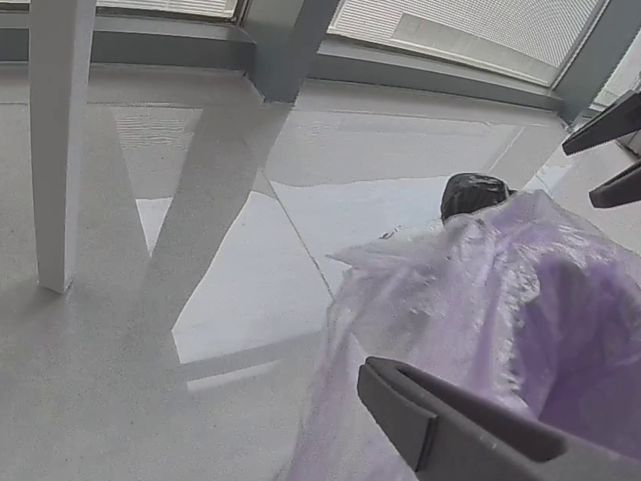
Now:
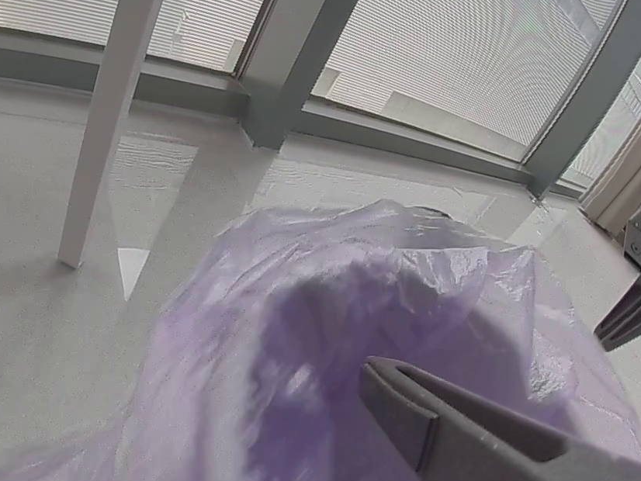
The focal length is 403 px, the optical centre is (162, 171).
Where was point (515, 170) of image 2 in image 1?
[545, 96]
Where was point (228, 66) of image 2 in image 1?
[227, 10]
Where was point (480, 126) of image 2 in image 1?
[509, 52]
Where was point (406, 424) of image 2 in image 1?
on the gripper
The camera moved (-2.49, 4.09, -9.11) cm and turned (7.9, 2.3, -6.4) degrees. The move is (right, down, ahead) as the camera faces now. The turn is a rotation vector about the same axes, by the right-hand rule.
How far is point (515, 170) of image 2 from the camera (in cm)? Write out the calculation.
In image 1: (545, 96)
Lens distortion: too large to triangulate
Depth: about 116.6 cm
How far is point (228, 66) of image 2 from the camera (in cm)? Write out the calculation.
In image 1: (227, 10)
Lens distortion: too large to triangulate
Depth: about 77.8 cm
